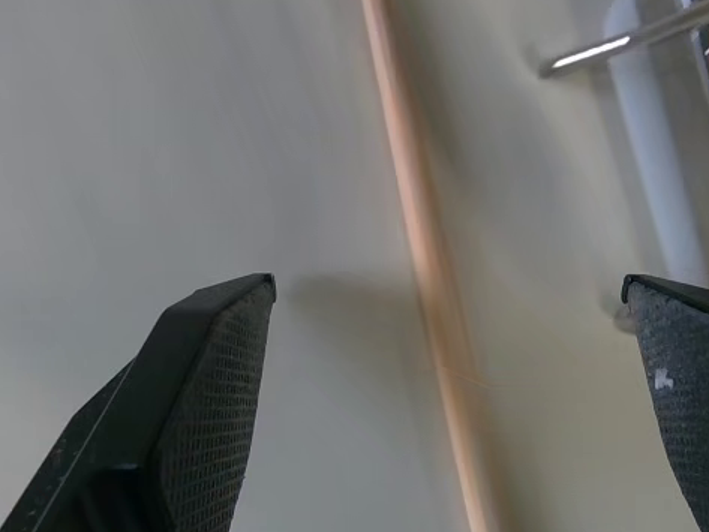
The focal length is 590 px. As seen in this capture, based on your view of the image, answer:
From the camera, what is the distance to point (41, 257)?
0.339 ft

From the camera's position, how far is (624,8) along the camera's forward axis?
122mm

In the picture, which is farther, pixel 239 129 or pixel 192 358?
pixel 239 129

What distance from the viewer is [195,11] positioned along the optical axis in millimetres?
108

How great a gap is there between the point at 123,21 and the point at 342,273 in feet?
0.19

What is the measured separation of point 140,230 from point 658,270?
0.348 ft

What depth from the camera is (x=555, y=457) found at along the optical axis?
118 millimetres

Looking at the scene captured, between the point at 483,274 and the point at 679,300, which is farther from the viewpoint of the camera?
the point at 483,274

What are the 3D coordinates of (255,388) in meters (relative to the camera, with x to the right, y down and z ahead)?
(-0.016, 0.020, 0.098)

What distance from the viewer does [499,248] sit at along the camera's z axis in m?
0.12

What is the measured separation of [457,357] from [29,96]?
90 millimetres

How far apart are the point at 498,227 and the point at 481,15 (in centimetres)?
4.4

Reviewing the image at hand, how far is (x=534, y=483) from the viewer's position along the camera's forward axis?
0.385ft

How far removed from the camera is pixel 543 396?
118mm

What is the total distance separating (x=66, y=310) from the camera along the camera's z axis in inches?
4.03

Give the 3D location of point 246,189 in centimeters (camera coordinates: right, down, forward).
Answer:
(-1.9, -1.4, 10.9)

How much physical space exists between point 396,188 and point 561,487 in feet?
0.23

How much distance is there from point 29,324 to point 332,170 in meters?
0.06

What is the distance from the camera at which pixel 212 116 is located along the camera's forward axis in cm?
10.8

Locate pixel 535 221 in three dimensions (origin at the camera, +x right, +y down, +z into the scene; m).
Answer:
(0.037, -0.009, 0.120)

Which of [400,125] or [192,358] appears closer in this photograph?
[192,358]
